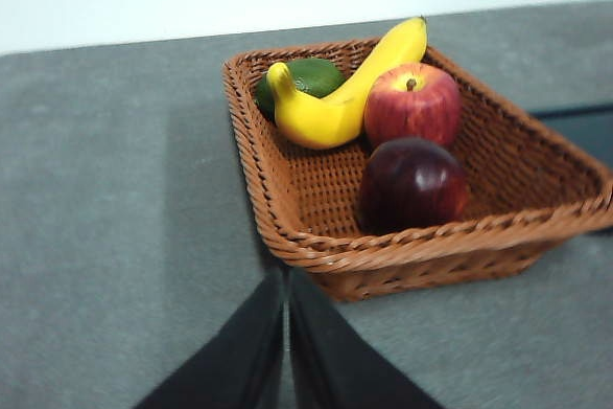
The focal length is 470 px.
<question>Range to the woven brown basket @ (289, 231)?
(A) 222.8 cm
(B) 22.3 cm
(C) 103.5 cm
(D) 48.0 cm</question>
<answer>(B) 22.3 cm</answer>
<question>How far sideways must you move the gripper to be aligned with the dark maroon plum?
(A) 6.8 cm to the right
(B) 6.8 cm to the left</question>
<answer>(A) 6.8 cm to the right</answer>
<question>Is the red apple still farther away than 50 cm along the line the tool tip is pointing?
(A) Yes
(B) No</question>
<answer>(B) No</answer>
<question>How should I move, left or right, to get my gripper in line with the red apple?
(A) right
(B) left</question>
<answer>(A) right</answer>
<question>How far does the dark maroon plum lie from the point of view of this shot?
(A) 26.2 cm
(B) 12.1 cm</question>
<answer>(A) 26.2 cm</answer>
